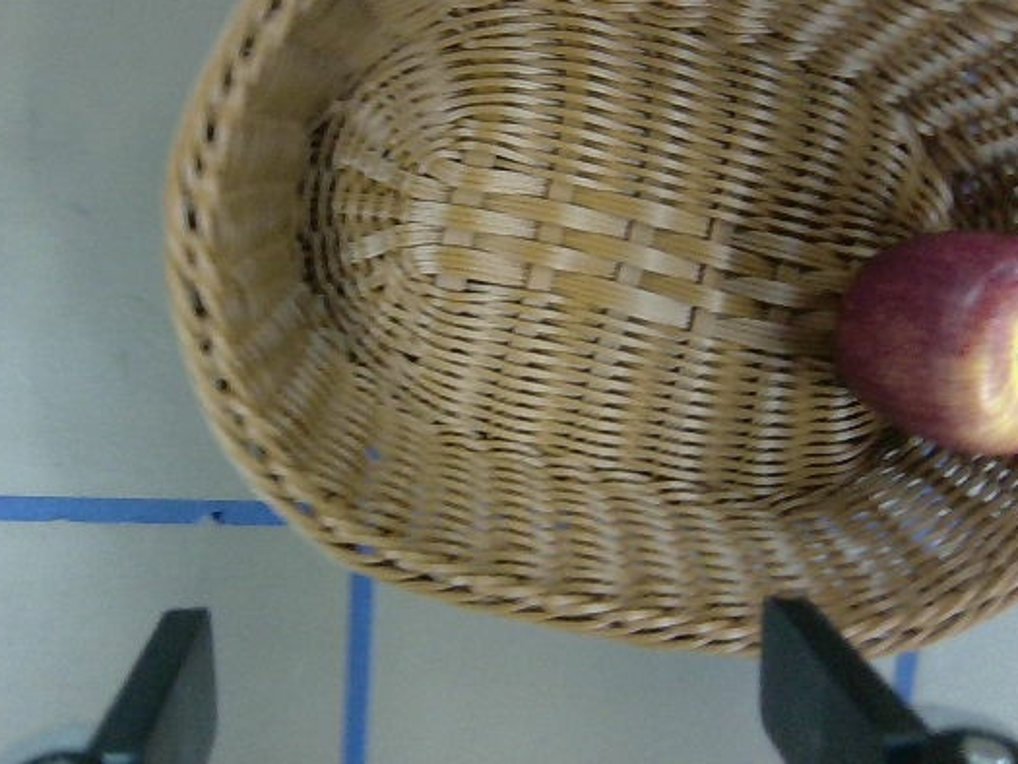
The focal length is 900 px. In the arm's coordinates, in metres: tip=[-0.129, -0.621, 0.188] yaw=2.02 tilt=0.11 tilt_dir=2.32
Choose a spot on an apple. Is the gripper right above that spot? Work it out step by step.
Apple: pixel (935, 317)
Spot straight below the gripper: (398, 419)
Error right in the picture ≈ 0.180 m
Error up in the picture ≈ 0.035 m
Picture right, in the arm's axes = (cos(yaw), sin(yaw)) = (cos(2.02), sin(2.02)) = (-0.434, 0.901)
Picture up, in the arm's axes = (-sin(yaw), cos(yaw)) = (-0.901, -0.434)
Move = error right * picture right + error up * picture up = 0.180 * (-0.434, 0.901) + 0.035 * (-0.901, -0.434) = (-0.110, 0.147) m
Target = tip + move = (-0.129, -0.621) + (-0.110, 0.147) = (-0.239, -0.474) m
Distance to move = sqrt((-0.110)^2 + 0.147^2) = 0.184 m
Lined up (within 0.02 m)? 0.184 >= 0.02, so no
